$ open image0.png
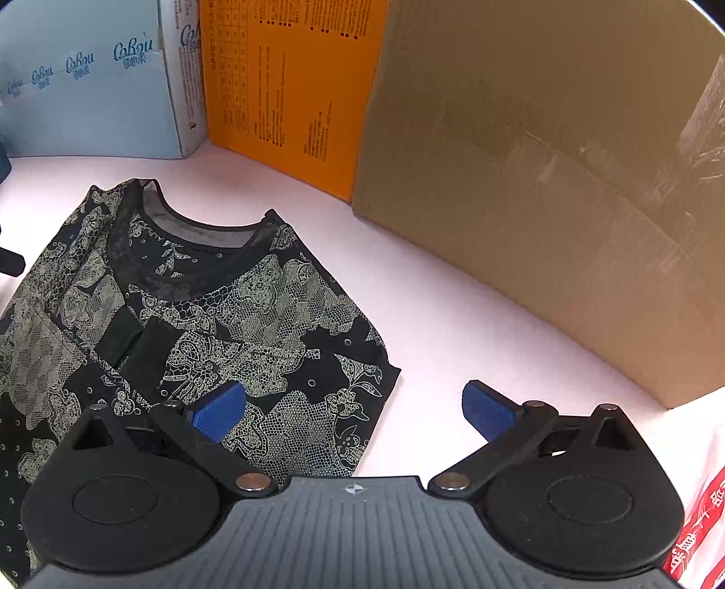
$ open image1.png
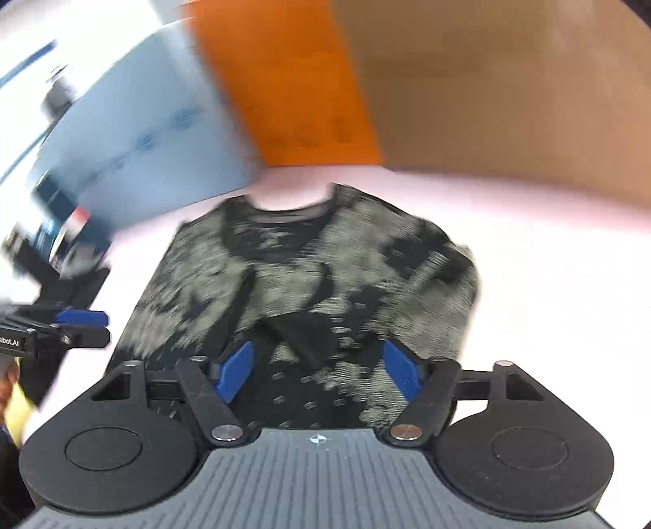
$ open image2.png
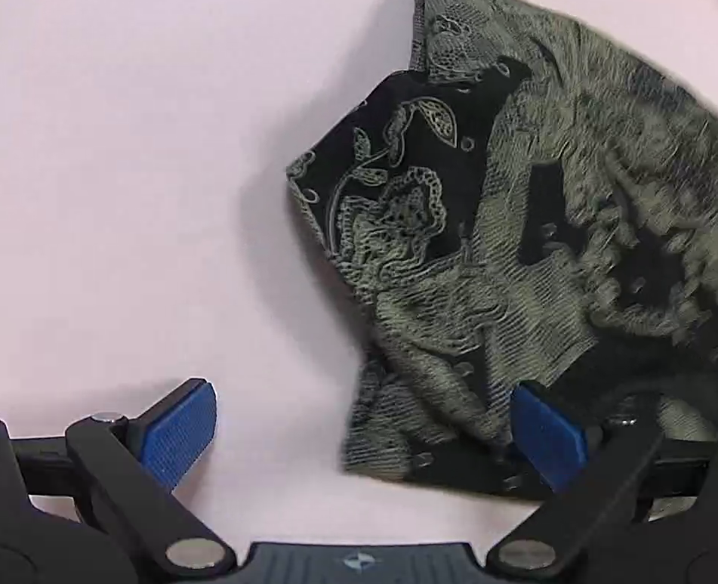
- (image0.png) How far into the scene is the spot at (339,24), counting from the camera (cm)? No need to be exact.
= 18
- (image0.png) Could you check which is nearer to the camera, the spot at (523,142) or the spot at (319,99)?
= spot at (523,142)
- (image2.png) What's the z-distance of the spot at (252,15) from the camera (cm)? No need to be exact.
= 17
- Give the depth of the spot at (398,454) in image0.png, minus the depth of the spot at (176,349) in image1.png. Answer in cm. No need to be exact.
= -7
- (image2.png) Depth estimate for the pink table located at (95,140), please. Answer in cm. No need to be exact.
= 14
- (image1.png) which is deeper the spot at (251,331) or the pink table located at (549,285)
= spot at (251,331)
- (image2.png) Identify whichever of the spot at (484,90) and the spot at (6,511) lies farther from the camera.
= spot at (484,90)
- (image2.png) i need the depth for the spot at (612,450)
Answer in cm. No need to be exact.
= 9
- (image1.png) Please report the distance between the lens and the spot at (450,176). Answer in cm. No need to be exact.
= 29
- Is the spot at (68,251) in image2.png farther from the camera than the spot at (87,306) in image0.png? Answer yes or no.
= No.
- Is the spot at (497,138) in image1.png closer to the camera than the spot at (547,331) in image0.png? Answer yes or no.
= Yes.
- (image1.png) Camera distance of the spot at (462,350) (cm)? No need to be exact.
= 19
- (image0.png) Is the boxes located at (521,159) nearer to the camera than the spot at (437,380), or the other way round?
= boxes located at (521,159)
